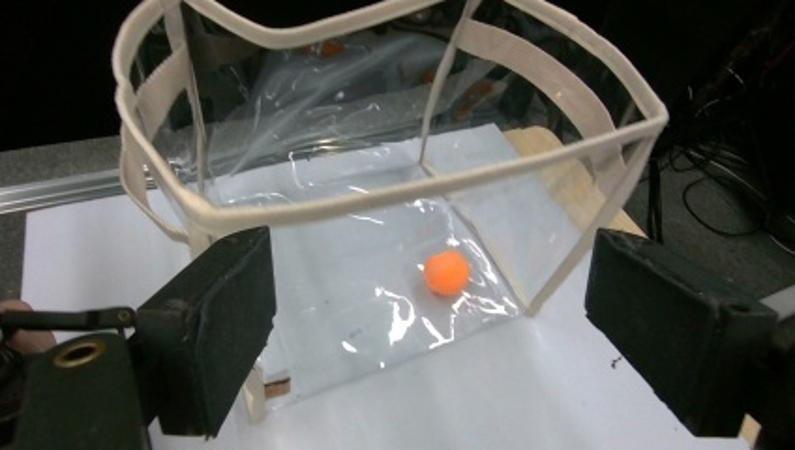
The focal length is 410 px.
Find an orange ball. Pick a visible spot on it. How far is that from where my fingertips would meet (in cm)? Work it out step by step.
Where the fingertips would meet: pixel (429, 248), depth ~ 11.2 cm
Orange ball: pixel (445, 272), depth ~ 36.7 cm
Forward = object depth - fingertip depth = 36.7 - 11.2 = 25.5 cm
Right of the fingertips ~ 3.5 cm
Down from the fingertips ~ 3.7 cm
Distance = sqrt(forward**2 + right**2 + down**2) = sqrt(25.5**2 + 3.5**2 + 3.7**2) = 26.0 cm
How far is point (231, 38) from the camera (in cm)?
25.1
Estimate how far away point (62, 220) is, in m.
0.359
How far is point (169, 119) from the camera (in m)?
0.264
